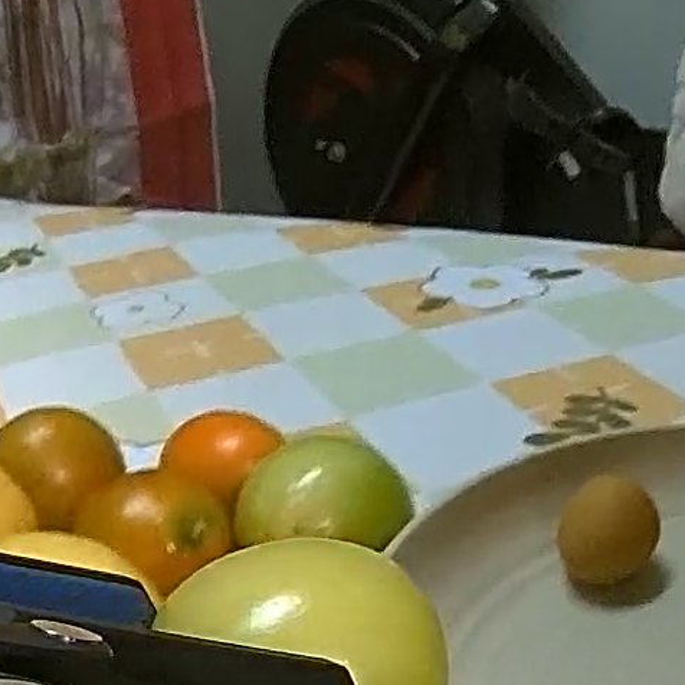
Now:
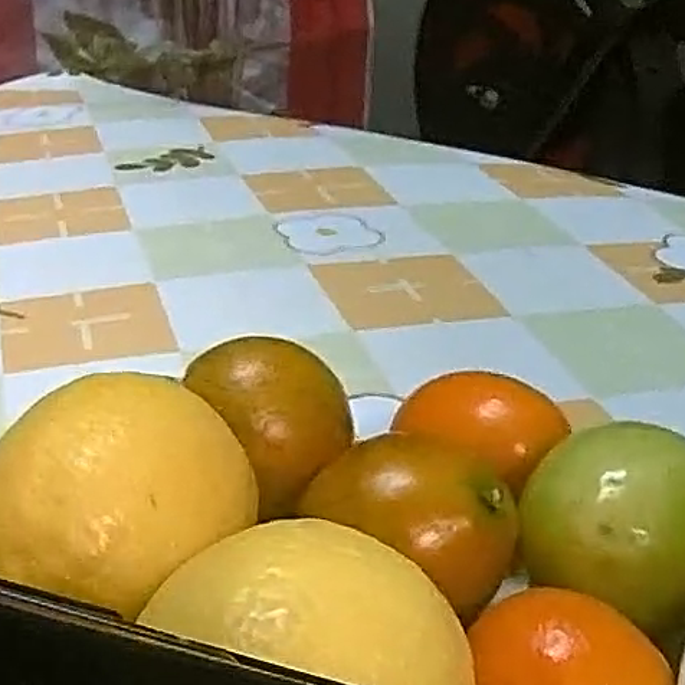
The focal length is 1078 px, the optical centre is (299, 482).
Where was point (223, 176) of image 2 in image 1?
[52, 270]
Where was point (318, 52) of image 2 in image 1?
[165, 131]
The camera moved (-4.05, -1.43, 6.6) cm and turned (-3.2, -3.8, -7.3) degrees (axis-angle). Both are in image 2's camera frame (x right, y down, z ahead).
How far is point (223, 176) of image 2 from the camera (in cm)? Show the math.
In image 1: (52, 270)
Lens distortion: too large to triangulate
Depth: about 46.4 cm
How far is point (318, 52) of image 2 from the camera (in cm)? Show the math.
In image 1: (165, 131)
Lens distortion: too large to triangulate
Depth: about 112.2 cm
